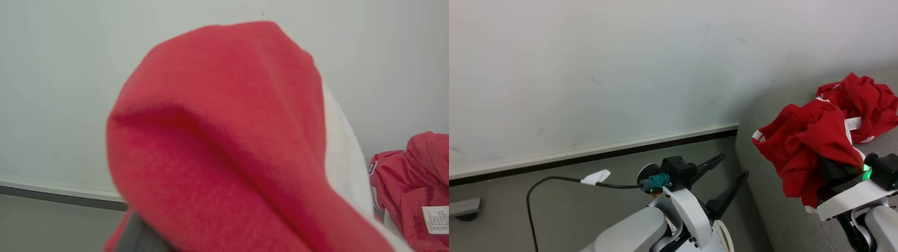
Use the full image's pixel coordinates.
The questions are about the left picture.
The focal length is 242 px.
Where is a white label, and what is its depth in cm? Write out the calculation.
Position in the image: (442, 220)
Endpoints: (441, 205), (442, 234)
Span in the image = √((442 - 441)² + (234 - 205)²) = 29 px
Real span ≈ 2.7 cm
Depth = focal length · real span / span in the image = 242 · 2.7 / 29 = 22.5 cm
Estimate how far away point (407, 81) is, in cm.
49.6
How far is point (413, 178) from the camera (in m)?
0.282
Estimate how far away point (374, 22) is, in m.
0.468
